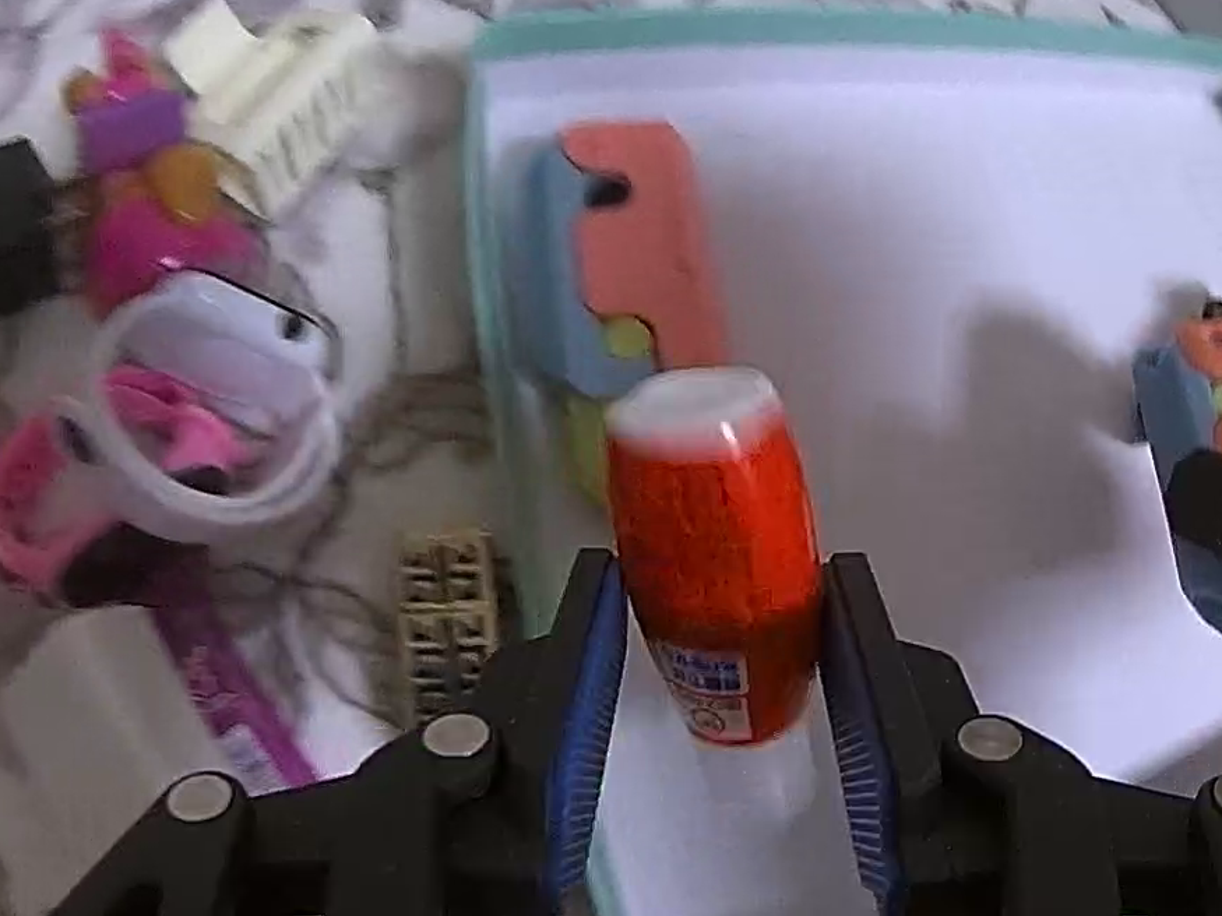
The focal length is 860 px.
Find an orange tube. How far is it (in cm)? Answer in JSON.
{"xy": [714, 534], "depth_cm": 10.6}
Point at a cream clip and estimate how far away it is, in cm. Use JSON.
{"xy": [278, 87], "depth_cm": 18.0}
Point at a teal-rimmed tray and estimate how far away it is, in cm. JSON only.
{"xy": [557, 38], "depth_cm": 20.4}
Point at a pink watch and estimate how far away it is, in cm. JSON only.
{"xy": [111, 485], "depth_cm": 12.5}
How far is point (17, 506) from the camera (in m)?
0.145
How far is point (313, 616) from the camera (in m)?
0.161
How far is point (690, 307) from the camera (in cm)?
18.2
